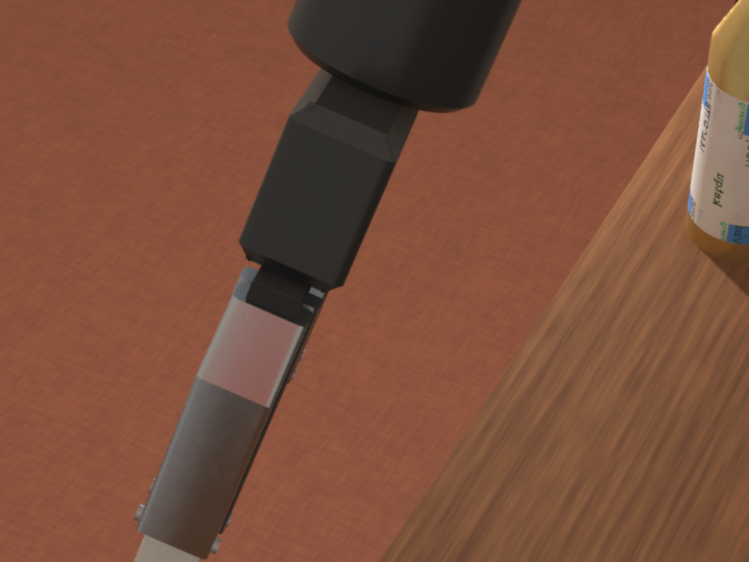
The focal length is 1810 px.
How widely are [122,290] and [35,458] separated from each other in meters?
0.311

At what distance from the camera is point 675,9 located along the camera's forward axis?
2894 mm

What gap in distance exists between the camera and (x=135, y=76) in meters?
2.764

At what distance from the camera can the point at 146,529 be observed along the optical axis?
47.5cm

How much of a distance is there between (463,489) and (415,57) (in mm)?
575

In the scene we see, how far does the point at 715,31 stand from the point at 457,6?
0.661 metres

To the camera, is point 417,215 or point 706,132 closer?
point 706,132

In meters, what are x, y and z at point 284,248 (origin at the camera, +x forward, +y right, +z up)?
(0.457, -0.023, 0.008)

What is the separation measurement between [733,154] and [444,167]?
4.897 feet

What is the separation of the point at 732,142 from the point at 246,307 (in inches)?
27.44

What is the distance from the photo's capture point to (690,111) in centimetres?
127.8

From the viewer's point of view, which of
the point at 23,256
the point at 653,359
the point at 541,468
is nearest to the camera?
the point at 541,468

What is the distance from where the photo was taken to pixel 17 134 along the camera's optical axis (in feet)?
8.711

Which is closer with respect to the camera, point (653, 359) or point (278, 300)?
point (278, 300)

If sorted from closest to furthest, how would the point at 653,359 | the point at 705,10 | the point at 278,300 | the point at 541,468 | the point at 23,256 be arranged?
the point at 278,300 < the point at 541,468 < the point at 653,359 < the point at 23,256 < the point at 705,10

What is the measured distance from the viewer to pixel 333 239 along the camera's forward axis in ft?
1.489

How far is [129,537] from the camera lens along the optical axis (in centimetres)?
207.4

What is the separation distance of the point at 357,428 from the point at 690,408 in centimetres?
116.8

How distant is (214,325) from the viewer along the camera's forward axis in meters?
2.341

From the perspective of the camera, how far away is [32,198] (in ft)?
8.339

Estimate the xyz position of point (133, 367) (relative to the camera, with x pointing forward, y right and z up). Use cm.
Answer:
(228.4, -30.5, -10.9)

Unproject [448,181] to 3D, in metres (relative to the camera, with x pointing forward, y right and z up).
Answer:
(2.565, 0.105, 0.141)

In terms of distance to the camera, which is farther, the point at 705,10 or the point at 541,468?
the point at 705,10
